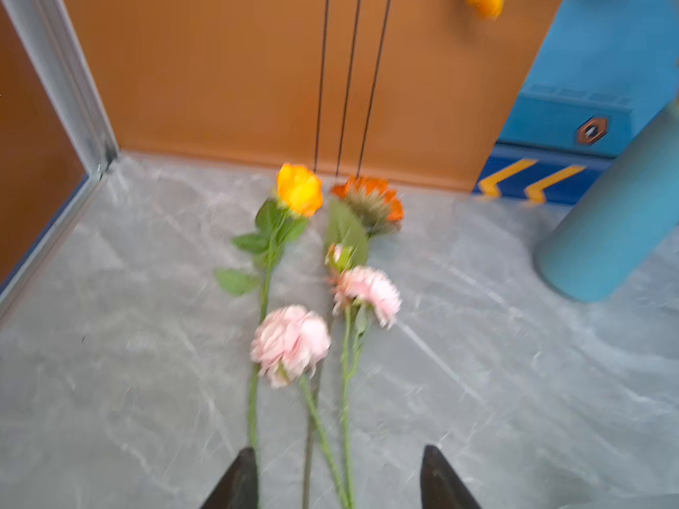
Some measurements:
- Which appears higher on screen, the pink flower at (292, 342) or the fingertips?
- In the 2D image, the pink flower at (292, 342) appears higher than the fingertips.
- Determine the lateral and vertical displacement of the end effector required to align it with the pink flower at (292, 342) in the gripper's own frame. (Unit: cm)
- It's 4.0 centimetres to the left and 11.0 centimetres down.
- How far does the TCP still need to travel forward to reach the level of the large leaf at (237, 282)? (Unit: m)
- Around 0.295 metres to go.
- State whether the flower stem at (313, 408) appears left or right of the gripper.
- Pretty sure it's left.
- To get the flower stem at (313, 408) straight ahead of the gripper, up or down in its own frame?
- In the gripper's frame, the vertical direction toward the flower stem at (313, 408) is down.
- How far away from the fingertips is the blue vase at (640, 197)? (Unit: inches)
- It measures 16.5 inches.
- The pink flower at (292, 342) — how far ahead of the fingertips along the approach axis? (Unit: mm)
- I'd say 193 millimetres.
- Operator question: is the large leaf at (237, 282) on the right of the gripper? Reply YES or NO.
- NO
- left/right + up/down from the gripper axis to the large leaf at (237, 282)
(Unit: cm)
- Aligning the claw with the large leaf at (237, 282) in the end effector's frame takes 11.6 centimetres to the left and 10.7 centimetres down.
